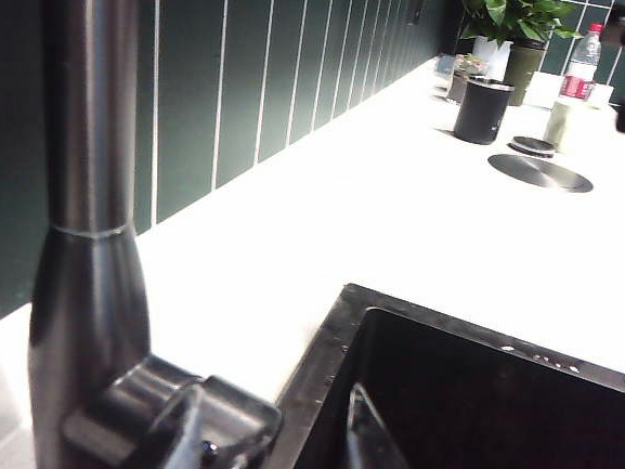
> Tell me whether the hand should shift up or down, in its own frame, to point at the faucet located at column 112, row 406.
Down.
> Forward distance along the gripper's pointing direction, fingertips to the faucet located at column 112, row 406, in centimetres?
4.7 cm.
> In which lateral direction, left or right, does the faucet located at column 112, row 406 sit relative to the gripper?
Left.
